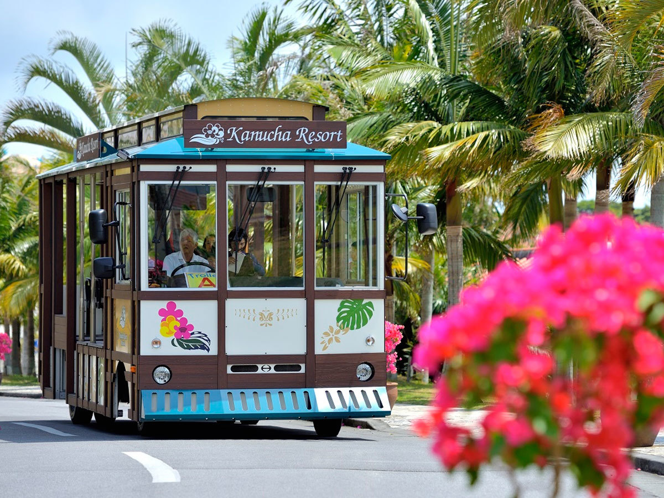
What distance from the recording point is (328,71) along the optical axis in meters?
24.2

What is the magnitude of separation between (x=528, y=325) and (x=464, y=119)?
16833 mm

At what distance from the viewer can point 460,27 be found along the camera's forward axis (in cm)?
2103

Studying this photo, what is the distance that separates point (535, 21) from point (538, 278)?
521 inches

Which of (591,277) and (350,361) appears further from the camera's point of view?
(350,361)

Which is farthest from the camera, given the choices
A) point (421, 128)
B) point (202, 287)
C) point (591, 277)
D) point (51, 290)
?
point (421, 128)

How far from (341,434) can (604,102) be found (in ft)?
23.8

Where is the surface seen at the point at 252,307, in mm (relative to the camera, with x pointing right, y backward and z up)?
(-833, -11758, -614)

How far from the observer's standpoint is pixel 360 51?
21203 mm

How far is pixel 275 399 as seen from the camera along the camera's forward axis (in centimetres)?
1155

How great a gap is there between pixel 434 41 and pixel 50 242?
30.5 ft

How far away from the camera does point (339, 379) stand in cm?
1181

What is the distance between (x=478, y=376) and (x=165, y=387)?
8316mm

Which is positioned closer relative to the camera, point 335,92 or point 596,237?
point 596,237

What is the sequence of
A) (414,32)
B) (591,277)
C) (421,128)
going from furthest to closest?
(414,32)
(421,128)
(591,277)

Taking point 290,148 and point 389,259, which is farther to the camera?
point 389,259

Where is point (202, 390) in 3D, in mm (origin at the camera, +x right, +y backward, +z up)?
(-1320, -11477, -1443)

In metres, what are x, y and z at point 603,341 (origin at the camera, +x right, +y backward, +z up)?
(0.83, -3.45, -0.28)

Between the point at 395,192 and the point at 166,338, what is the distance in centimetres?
1294

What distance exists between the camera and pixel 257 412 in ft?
37.5

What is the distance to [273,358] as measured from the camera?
11.7m

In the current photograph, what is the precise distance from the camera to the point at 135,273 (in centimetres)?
1167

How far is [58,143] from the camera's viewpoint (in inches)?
1053
